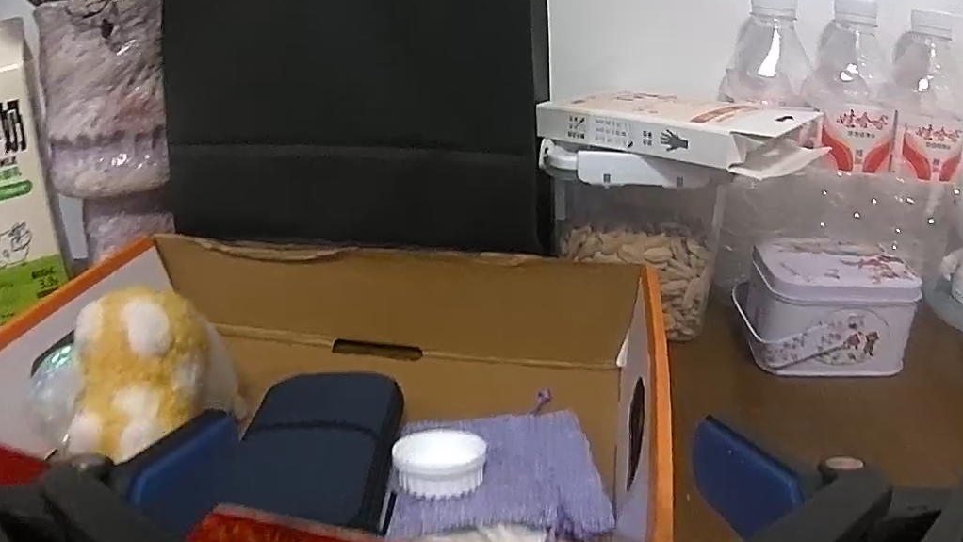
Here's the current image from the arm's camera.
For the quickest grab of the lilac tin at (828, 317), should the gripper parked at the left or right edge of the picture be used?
Right
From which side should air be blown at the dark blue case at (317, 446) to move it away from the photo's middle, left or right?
Right
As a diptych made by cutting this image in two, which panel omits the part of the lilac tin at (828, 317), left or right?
Left
